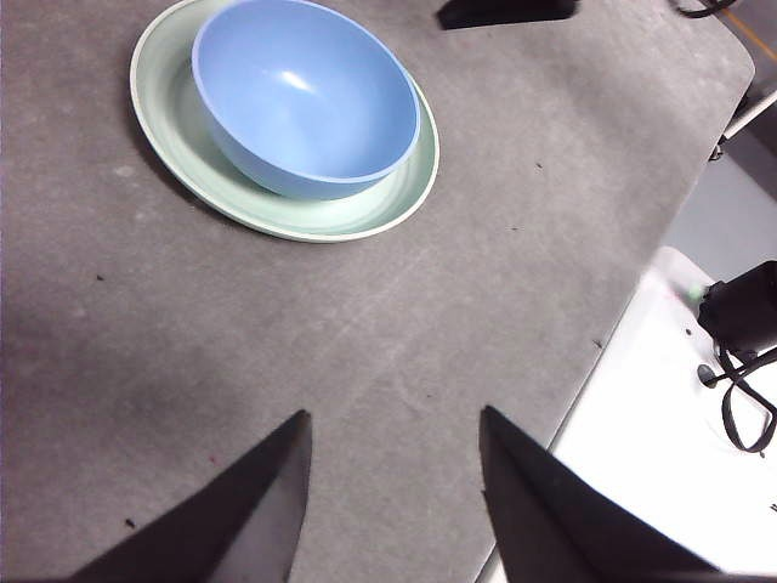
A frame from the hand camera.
TCP lateral offset to the blue bowl at 311,103 = 6 cm to the left
the green plate at 165,100 fingertip range = 30 cm
Vertical gripper aim correction toward the blue bowl at 311,103 (wrist cam) = up
fingertip plane to the blue bowl at 311,103 = 31 cm
